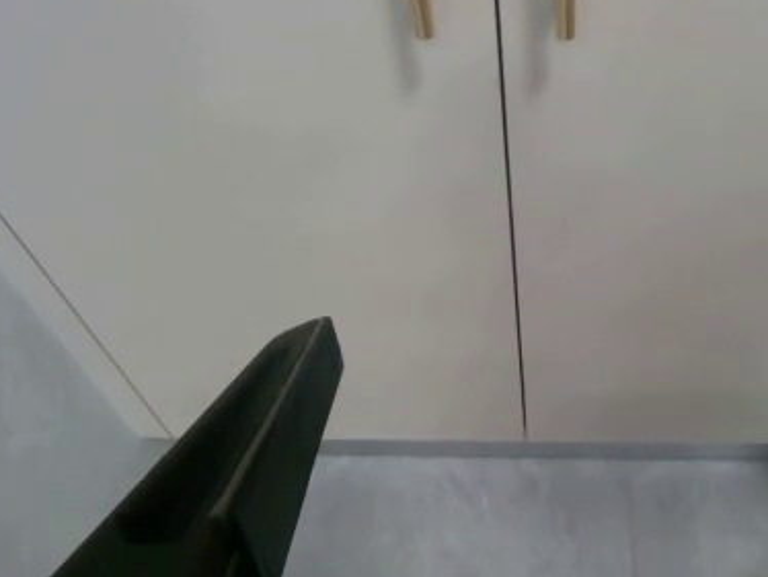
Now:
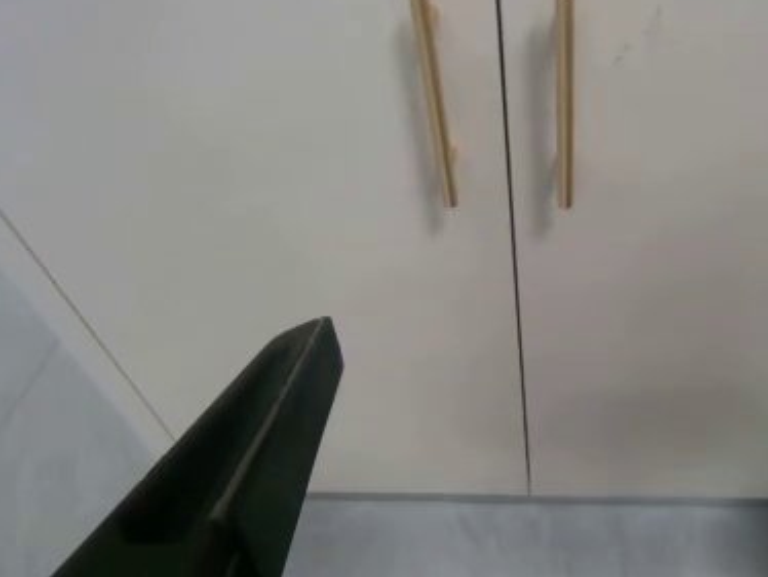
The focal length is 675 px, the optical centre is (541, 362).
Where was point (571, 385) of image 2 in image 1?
[571, 296]
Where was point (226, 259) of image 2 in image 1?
[163, 133]
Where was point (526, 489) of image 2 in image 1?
[522, 436]
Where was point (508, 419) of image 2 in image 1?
[499, 343]
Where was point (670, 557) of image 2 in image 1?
[681, 513]
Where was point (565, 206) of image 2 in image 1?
[563, 44]
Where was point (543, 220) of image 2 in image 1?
[536, 72]
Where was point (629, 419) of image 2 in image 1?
[637, 342]
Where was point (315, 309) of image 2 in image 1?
[271, 199]
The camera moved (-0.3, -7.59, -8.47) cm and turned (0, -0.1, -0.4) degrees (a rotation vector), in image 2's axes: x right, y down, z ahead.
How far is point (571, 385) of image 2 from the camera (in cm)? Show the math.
Match in image 1: (571, 296)
Lens distortion: small
Without the rotation = (571, 296) rotated by (0, 0.1, 0.4) degrees = (573, 296)
Disparity in y = 296 - 385 = -89 px
Pixels from centre = 296 - 362 = -66 px
Depth = (focal length * move down - pixels from centre * move ahead) / disparity = (675 * (-7.59) - (-66) * (-8.47)) / (-89) = (-5123.25 - 559.02) / (-89) = -5682.27 / (-89) = 63.8 cm
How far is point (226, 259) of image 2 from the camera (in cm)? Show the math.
Match in image 1: (163, 133)
Lens distortion: small
Without the rotation = (163, 133) rotated by (0, 0.1, 0.4) degrees = (166, 131)
Disparity in y = 131 - 259 = -128 px
Pixels from centre = 131 - 362 = -231 px
Depth = (focal length * move down - pixels from centre * move ahead) / disparity = (675 * (-7.59) - (-231) * (-8.47)) / (-128) = (-5123.25 - 1956.57) / (-128) = -7079.82 / (-128) = 55.3 cm
